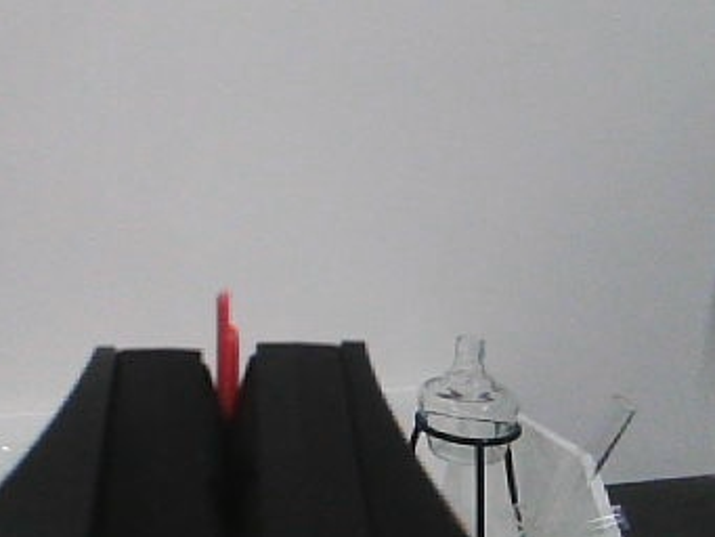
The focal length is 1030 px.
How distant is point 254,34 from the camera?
0.858 meters

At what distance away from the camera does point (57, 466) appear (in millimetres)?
91

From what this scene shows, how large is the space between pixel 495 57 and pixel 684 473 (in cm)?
47.2

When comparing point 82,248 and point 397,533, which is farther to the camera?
point 82,248

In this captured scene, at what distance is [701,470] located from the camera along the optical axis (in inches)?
44.65

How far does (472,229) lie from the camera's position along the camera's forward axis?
3.208ft

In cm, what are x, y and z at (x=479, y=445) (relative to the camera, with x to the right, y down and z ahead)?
(8.8, 12.9, 80.6)

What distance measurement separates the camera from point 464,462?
32.04 inches

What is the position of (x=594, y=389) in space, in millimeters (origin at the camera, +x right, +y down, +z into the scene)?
(226, 114, 1065)

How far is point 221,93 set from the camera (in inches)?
33.69

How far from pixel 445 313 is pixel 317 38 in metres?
0.282

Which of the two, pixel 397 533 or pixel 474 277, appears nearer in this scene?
pixel 397 533

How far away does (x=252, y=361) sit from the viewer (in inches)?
4.31

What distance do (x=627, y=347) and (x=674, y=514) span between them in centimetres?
15.5

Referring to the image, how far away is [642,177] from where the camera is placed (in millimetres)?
1041

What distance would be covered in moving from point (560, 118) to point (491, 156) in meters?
0.079

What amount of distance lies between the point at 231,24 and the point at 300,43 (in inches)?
2.52

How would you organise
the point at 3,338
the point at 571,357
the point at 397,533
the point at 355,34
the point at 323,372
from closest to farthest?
the point at 397,533 → the point at 323,372 → the point at 3,338 → the point at 355,34 → the point at 571,357

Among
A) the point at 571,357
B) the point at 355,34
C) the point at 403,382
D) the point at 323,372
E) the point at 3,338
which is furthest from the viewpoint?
the point at 571,357

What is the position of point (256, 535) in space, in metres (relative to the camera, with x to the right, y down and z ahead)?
(-0.008, 0.021, 0.085)

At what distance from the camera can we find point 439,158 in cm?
95.0

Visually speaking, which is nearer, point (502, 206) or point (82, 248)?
point (82, 248)

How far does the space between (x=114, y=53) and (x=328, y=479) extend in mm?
771
